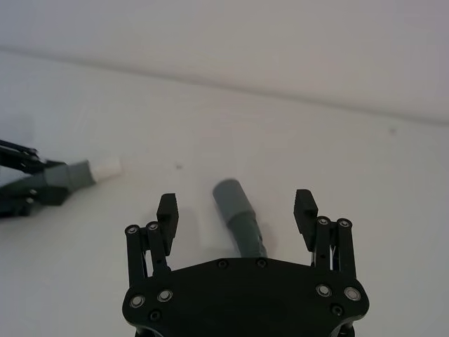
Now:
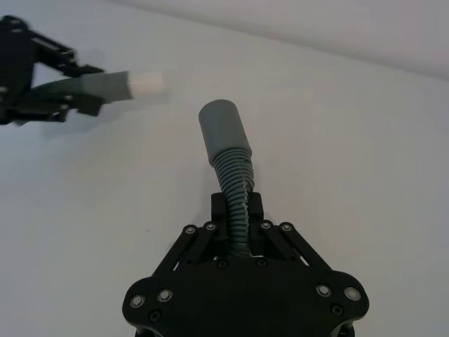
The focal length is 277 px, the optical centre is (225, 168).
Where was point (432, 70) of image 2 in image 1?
[341, 103]
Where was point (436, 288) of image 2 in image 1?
[379, 272]
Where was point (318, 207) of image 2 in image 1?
[280, 224]
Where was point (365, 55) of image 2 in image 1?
[290, 94]
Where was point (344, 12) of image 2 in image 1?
[269, 61]
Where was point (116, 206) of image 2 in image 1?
[92, 256]
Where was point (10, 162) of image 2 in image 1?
out of view
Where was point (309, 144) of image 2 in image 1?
[261, 172]
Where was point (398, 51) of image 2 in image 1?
[314, 89]
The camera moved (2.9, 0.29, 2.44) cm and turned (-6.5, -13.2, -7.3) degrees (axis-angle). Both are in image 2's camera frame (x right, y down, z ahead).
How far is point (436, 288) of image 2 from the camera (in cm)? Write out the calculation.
Match in image 1: (379, 272)
Lens distortion: small
Corrected for the turn = (379, 272) rotated by (6.5, 13.2, 7.3) degrees = (451, 277)
Parallax in x = 451 - 436 = 15 px
Pixels from centre = 451 - 225 = 226 px
Depth = (focal length * move right - pixels from centre * move ahead) / parallax = (277 * 2.9 - 226 * 2.44) / 15 = (803.3 - 551.44) / 15 = 251.86 / 15 = 16.8 cm
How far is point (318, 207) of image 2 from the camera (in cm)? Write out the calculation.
Match in image 1: (280, 224)
Lens distortion: small
Corrected for the turn = (280, 224) rotated by (6.5, 13.2, 7.3) degrees = (343, 206)
Parallax in x = 343 - 318 = 25 px
Pixels from centre = 343 - 225 = 118 px
Depth = (focal length * move right - pixels from centre * move ahead) / parallax = (277 * 2.9 - 118 * 2.44) / 25 = (803.3 - 287.92) / 25 = 515.38 / 25 = 20.6 cm
